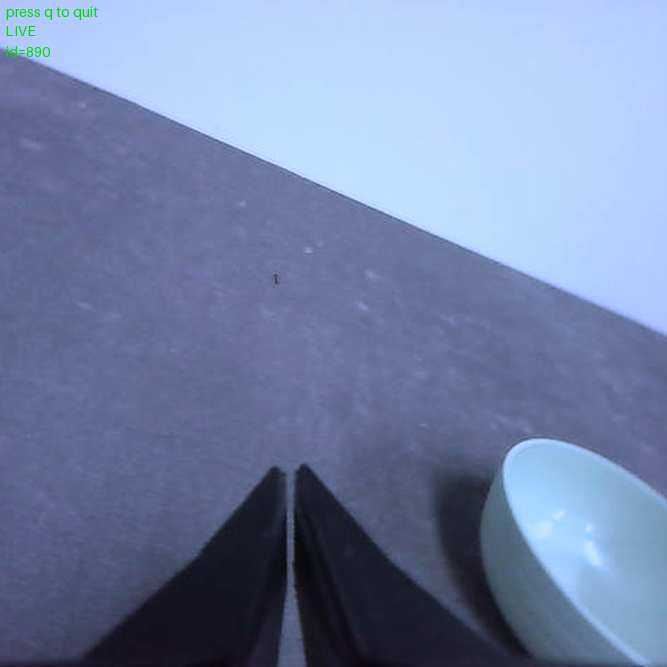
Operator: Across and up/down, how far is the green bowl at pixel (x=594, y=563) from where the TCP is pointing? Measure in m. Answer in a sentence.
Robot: Move 0.159 meters right and 0.161 meters down.
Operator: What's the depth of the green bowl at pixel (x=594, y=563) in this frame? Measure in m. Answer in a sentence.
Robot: The depth is 0.336 meters.
